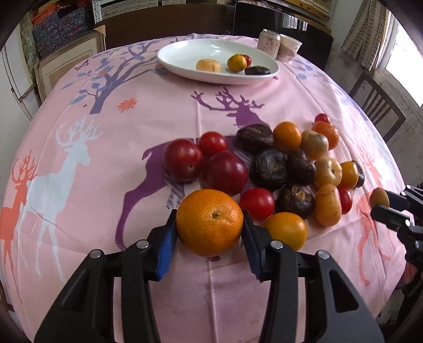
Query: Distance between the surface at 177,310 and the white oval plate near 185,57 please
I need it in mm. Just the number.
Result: 431
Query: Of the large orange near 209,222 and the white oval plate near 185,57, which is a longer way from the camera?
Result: white oval plate
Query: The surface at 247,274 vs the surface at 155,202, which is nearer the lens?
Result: surface at 247,274
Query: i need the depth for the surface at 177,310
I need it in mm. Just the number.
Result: 97
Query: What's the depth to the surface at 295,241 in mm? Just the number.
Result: 107
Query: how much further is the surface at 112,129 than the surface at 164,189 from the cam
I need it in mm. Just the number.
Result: 31
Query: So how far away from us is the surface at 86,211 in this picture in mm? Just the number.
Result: 130
